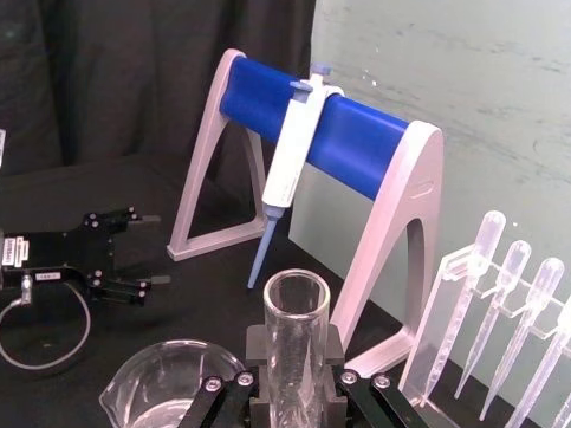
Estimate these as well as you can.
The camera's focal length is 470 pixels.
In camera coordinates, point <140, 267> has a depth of 60.2 cm.
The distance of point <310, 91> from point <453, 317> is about 22.4 cm.
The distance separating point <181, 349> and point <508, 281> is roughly 24.3 cm.
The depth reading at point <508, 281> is 34.6 cm.
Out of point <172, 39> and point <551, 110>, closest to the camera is point <551, 110>.
